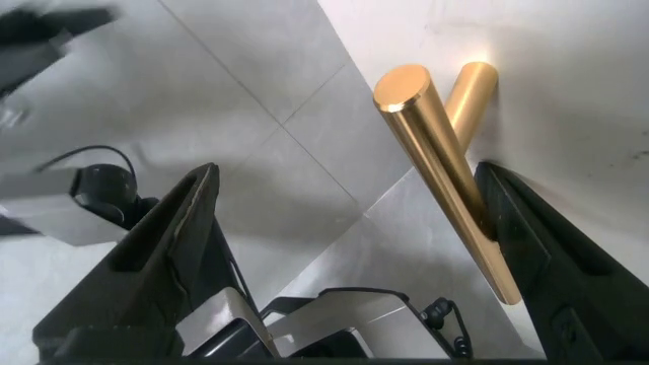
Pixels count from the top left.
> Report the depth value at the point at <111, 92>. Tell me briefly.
It's about 539 millimeters away.
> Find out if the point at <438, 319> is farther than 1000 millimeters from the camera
no
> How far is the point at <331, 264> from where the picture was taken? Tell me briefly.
Roughly 936 millimeters from the viewpoint.
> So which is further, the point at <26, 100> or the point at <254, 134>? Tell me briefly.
the point at <254, 134>
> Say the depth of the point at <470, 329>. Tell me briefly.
673 millimeters, roughly.
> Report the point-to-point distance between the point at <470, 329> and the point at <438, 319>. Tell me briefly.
~216 millimeters
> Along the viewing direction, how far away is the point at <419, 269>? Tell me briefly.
The point at <419, 269> sits about 787 millimeters away.
